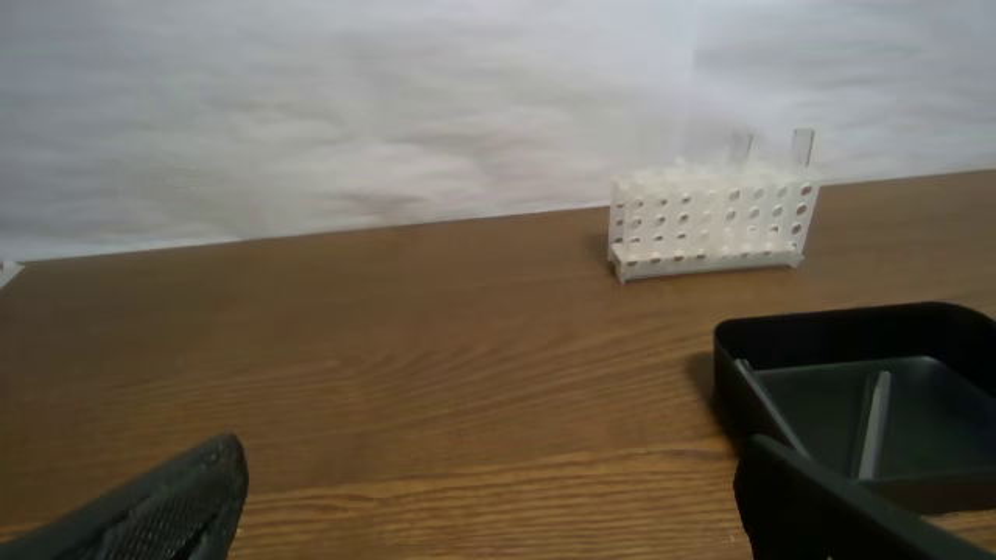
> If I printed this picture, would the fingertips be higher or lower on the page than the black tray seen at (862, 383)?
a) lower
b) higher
a
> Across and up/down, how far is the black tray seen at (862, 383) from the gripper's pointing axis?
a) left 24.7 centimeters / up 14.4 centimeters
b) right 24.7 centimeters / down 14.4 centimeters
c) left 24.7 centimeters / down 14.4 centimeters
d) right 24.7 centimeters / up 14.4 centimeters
b
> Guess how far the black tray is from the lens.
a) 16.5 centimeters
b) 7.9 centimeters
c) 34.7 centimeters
c
